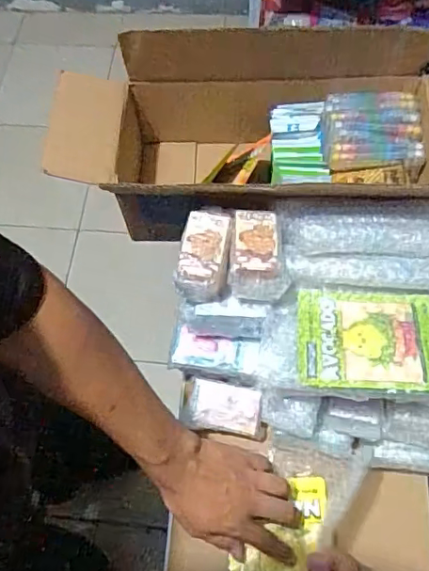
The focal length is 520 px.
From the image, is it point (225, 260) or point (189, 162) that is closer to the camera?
point (225, 260)

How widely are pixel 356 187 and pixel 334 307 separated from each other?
13.3cm

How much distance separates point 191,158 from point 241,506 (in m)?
0.52

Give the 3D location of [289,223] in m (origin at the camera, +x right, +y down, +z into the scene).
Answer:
(0.086, -0.072, 0.602)

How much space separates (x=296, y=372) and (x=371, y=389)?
75mm

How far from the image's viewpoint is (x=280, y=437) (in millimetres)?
641

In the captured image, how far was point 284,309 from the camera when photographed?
0.59 meters

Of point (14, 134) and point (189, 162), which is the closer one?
point (189, 162)

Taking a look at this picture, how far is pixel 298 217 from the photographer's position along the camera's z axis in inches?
23.79

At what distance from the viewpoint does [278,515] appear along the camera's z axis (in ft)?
1.87

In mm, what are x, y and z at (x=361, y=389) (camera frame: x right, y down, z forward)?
(148, 104, 537)

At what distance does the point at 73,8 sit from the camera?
1.92 meters

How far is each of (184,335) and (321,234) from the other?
20.0cm

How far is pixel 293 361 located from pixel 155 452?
168 millimetres

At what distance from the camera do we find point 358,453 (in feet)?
1.99

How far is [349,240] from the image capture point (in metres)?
0.58

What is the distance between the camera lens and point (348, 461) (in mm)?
612

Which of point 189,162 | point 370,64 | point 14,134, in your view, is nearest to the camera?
point 370,64

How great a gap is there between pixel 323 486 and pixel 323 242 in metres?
0.28

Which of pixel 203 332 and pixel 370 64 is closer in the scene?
pixel 203 332

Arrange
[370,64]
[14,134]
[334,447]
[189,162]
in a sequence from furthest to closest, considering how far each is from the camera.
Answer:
[14,134], [189,162], [370,64], [334,447]

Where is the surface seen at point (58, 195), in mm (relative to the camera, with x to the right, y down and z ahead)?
(-568, -330, 1889)

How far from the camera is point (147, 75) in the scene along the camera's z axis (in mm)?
716
